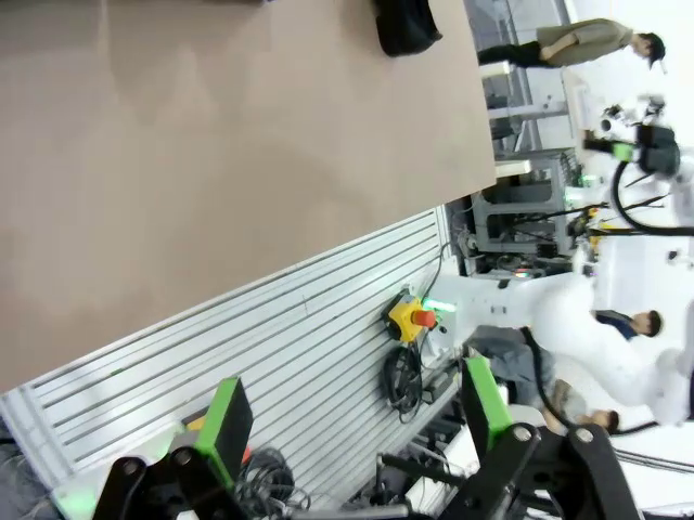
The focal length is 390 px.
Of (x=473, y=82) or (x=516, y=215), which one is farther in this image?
(x=516, y=215)

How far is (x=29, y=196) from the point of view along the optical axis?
27.0cm

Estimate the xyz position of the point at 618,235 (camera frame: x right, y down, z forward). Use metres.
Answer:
(2.038, -0.233, 2.496)

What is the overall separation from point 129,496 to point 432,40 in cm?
68.9

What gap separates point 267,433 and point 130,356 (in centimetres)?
28.9

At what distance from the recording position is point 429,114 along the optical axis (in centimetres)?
73.2

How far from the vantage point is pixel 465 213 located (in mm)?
2680

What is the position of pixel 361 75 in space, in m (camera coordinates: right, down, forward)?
(0.020, -0.307, 0.583)

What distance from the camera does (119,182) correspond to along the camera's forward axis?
0.337 m

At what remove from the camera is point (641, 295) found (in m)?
2.484

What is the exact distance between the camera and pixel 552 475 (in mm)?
89

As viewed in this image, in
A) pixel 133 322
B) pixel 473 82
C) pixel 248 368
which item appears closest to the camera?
pixel 133 322

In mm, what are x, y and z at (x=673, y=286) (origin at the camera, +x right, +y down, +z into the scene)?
(2497, 155, 2297)

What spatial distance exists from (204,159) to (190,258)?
0.110 metres

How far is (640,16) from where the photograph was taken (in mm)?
2522

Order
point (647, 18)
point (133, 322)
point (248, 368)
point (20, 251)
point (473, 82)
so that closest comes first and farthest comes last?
point (20, 251), point (133, 322), point (248, 368), point (473, 82), point (647, 18)

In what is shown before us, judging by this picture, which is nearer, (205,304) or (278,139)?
(278,139)

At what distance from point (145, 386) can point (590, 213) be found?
9.506ft

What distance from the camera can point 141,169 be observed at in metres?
0.353

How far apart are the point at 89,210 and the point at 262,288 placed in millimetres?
350

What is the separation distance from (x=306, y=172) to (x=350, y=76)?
7.42 inches

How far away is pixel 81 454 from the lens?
0.410 m

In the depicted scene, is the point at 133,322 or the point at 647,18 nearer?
the point at 133,322
